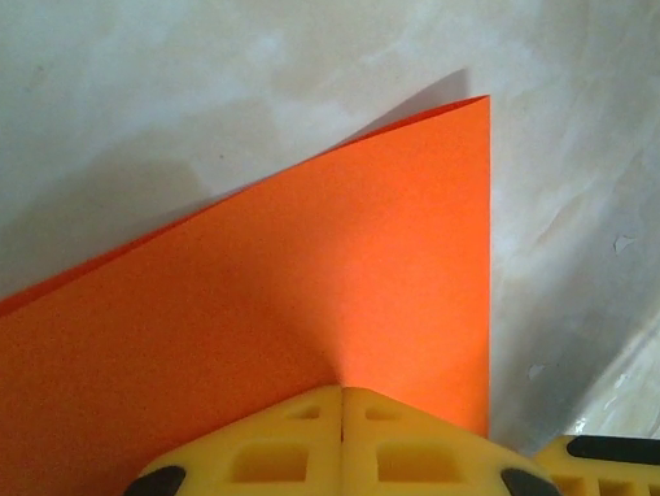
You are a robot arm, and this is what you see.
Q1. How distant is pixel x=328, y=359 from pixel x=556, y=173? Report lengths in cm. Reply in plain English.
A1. About 7.4 centimetres apart.

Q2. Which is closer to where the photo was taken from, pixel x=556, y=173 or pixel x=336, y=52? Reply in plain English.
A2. Pixel x=336, y=52 is nearer the lens.

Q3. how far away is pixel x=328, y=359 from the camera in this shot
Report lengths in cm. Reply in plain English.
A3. It's about 8.9 centimetres away.

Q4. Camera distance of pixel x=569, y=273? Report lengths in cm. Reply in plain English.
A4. Maybe 14.4 centimetres.

